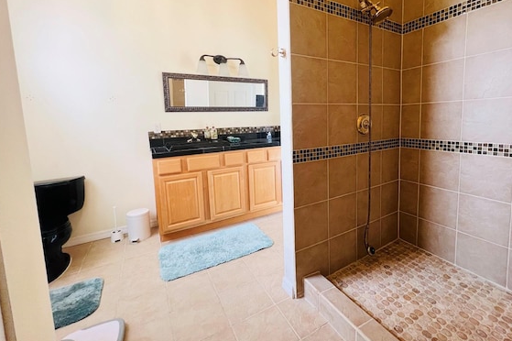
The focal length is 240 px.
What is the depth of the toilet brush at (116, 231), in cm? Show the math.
Edges: (115, 206), (114, 243)
Physical size across the view ≈ 35.8 cm
Apparent size = √((115 - 114)² + (243 - 206)²) = 37 px
Depth = focal length × physical size / apparent size = 240 × 35.8 / 37 = 232.2 cm
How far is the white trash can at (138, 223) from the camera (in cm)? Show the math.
Edges: (138, 208), (138, 241)
Physical size across the view ≈ 32.6 cm
Apparent size = 241 - 208 = 33 px
Depth = focal length × physical size / apparent size = 240 × 32.6 / 33 = 237.1 cm
